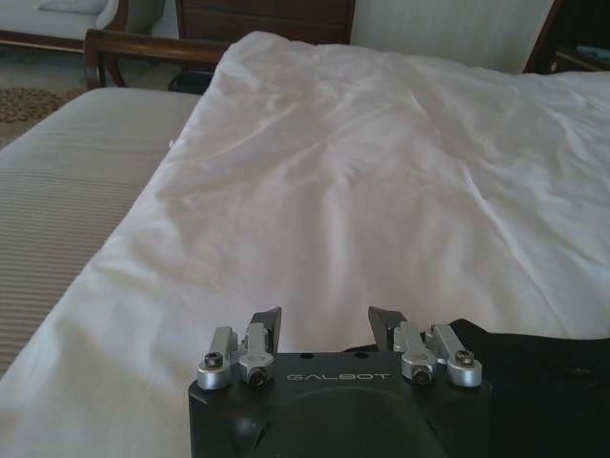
Input: In this image, is the surface at (326, 122) over 99 centimetres away from the camera? Return a boolean.
Output: False
Input: Which is at less depth: the surface at (520, 326) or the surface at (187, 375)?
Output: The surface at (187, 375).
Input: Need the farther of the surface at (323, 248) and the surface at (114, 174) from the camera.
Output: The surface at (114, 174).
Input: How far would I have to move to get from the surface at (520, 326) to the surface at (326, 122) in a straight line, in cm? Roughly is fine. Spell it out.
Output: Forty-six centimetres.
